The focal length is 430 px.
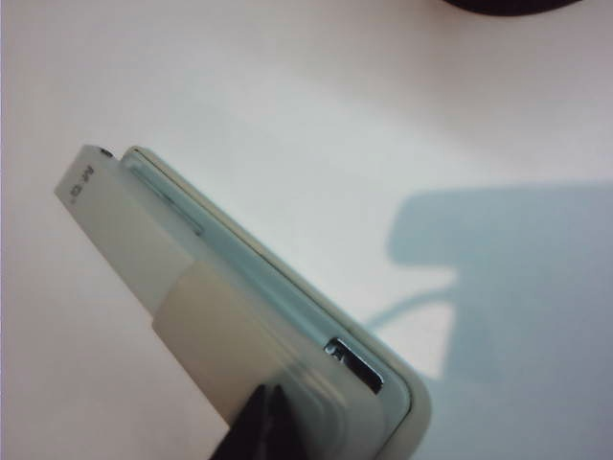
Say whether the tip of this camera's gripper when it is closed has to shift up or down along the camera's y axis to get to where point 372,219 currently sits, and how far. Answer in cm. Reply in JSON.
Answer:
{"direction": "up", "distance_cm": 4.0}

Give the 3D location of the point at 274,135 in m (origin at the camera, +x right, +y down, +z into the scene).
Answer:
(-0.014, -0.034, 0.159)

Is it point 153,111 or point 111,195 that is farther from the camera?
point 153,111

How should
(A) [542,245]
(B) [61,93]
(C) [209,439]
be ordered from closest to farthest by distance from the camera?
(A) [542,245], (C) [209,439], (B) [61,93]

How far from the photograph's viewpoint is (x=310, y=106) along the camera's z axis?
0.508ft

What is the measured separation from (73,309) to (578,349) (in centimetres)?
18.4

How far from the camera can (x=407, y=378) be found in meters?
0.129

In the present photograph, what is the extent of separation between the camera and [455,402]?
0.406ft

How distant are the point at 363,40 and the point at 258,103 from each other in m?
0.044

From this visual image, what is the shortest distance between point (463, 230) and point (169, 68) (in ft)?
0.445

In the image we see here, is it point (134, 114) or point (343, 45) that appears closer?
point (343, 45)

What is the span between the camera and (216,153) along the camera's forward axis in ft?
0.549

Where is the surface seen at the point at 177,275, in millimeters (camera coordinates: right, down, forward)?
(-41, 14, 133)

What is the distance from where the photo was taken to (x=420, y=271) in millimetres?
132

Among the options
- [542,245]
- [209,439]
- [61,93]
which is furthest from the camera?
[61,93]

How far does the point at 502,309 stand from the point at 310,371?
58mm

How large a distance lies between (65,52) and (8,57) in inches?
1.78

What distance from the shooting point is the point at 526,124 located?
127 mm

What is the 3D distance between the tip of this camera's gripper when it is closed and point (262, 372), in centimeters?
1.2

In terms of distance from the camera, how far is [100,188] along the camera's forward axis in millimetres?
166

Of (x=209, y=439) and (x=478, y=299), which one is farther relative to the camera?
(x=209, y=439)

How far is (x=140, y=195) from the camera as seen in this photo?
16.1cm

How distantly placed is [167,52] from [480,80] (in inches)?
5.00

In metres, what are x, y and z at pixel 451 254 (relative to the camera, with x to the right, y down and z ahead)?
(0.041, 0.008, 0.130)

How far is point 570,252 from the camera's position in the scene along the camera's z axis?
0.118m

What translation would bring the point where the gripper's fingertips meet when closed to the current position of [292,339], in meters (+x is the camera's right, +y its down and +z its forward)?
(0.004, -0.009, 0.016)

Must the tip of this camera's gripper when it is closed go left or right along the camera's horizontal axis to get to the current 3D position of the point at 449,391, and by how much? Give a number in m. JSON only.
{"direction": "right", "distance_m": 0.048}
